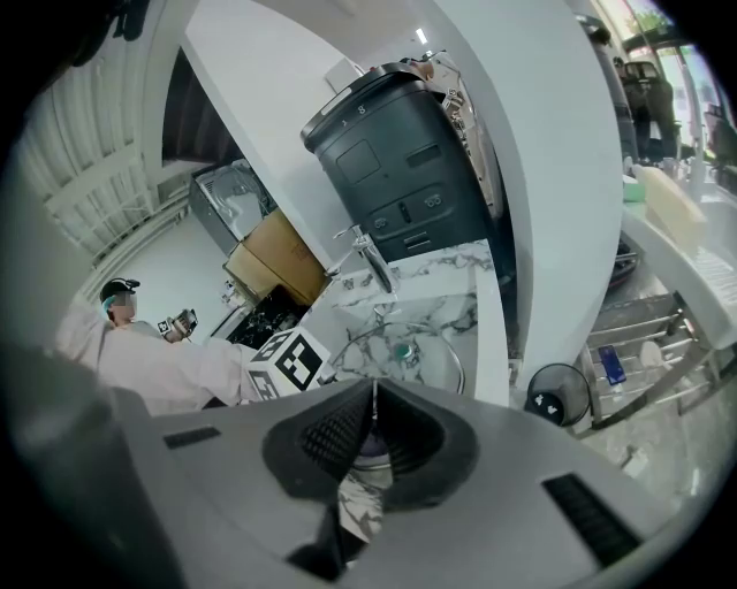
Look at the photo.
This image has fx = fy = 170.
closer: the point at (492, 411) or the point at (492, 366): The point at (492, 411).
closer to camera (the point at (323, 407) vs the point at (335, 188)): The point at (323, 407).
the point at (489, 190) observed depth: 0.857 metres.
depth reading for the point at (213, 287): 1.831 metres.
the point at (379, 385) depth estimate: 0.098 metres.
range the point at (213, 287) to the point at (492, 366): 2.850 metres.
